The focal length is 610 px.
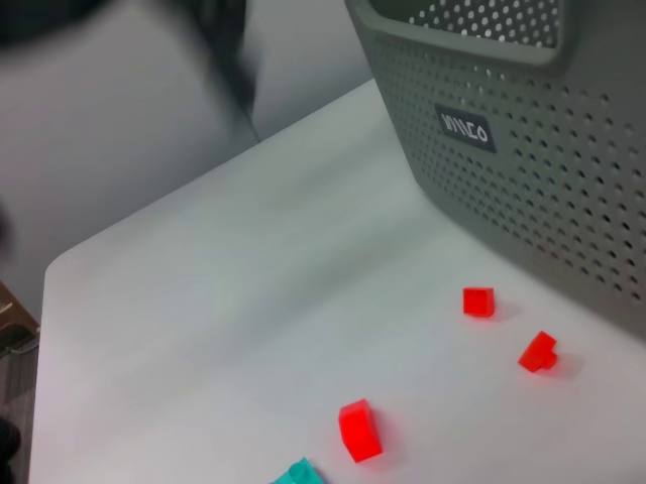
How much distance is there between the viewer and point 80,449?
0.423 m

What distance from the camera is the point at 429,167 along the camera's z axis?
0.436 m

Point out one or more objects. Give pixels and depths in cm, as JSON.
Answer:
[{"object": "red block", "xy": [360, 431], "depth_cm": 31.8}, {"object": "grey-green storage bin", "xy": [525, 151], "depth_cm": 29.6}]

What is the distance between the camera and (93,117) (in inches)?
29.24

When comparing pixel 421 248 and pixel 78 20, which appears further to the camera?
pixel 78 20

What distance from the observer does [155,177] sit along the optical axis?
800 mm

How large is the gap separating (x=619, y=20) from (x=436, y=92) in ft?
0.506

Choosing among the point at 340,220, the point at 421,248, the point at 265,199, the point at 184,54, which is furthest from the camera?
the point at 184,54

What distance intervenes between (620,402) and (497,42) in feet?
0.577

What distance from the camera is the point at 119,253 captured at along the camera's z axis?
653mm

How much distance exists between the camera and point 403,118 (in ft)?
1.409

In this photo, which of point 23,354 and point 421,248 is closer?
point 421,248

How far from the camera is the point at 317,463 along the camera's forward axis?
13.09 inches

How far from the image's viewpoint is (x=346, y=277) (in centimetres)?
45.5

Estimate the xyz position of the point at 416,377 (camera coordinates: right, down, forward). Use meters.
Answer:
(0.050, 0.076, 0.352)

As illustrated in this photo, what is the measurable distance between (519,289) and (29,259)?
671mm

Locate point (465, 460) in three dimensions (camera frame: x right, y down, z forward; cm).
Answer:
(6.6, 10.4, 29.9)

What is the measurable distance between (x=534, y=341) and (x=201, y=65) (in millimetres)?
567
